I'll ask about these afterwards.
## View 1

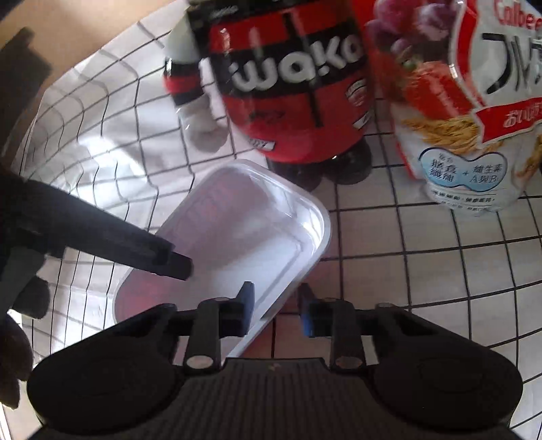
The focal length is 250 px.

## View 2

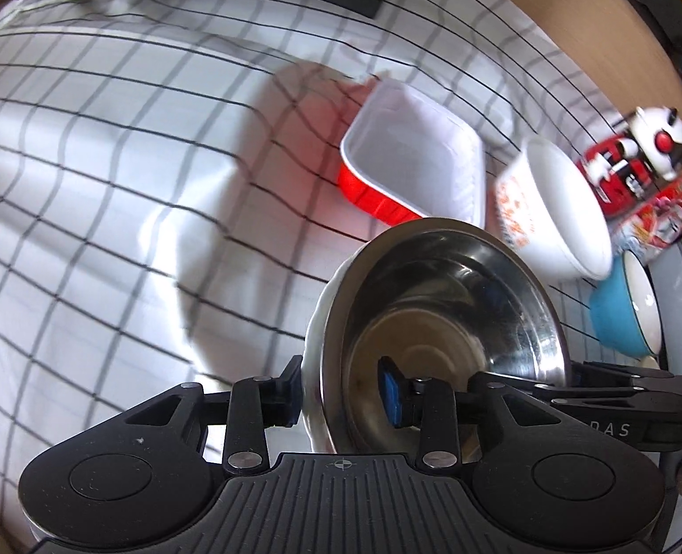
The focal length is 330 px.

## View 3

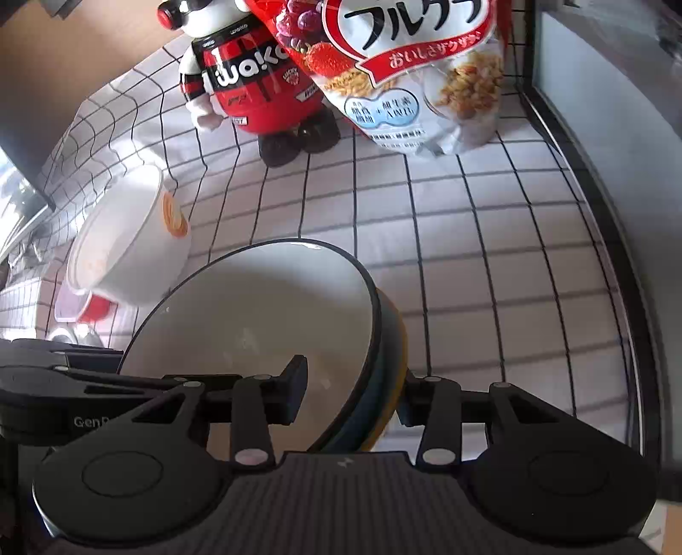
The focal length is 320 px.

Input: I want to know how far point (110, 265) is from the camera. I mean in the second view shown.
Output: 15.9 cm
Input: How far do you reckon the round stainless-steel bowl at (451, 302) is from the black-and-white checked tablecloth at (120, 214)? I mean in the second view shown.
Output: 21.0 cm
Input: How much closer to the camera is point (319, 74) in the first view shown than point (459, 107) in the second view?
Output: 21.6 cm
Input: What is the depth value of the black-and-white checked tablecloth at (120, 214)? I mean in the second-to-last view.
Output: 16.7 cm
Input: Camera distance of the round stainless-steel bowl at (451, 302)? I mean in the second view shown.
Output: 19.3 cm
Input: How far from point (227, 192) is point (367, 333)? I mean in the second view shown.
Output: 11.0 cm
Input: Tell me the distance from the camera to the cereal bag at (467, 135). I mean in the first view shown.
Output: 9.3 cm
